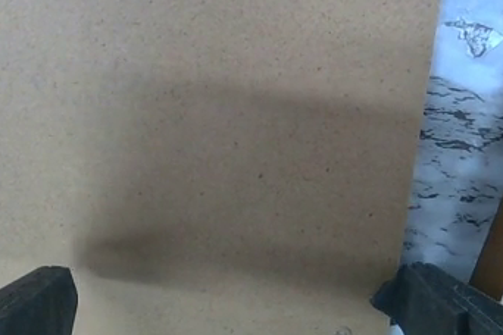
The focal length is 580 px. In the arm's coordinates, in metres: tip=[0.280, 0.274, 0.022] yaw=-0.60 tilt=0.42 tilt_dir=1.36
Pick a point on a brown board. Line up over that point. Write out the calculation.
Brown board: pixel (131, 66)
Spot straight below the gripper: (239, 264)
Offset right in the picture ≈ -0.024 m
Offset up in the picture ≈ 0.053 m
Picture right, in the arm's axes = (cos(yaw), sin(yaw)) = (cos(-0.60), sin(-0.60)) = (0.825, -0.565)
Picture up, in the arm's axes = (-sin(yaw), cos(yaw)) = (0.565, 0.825)
Move = offset right · picture right + offset up · picture up = -0.024 · (0.825, -0.565) + 0.053 · (0.565, 0.825) = (0.010, 0.057) m
Target = tip + move = (0.280, 0.274) + (0.010, 0.057) = (0.290, 0.331) m
Length of the move = √(0.010² + 0.057²) = 0.058 m
Already lined up (within 0.02 m)? 0.058 ≥ 0.02, so no
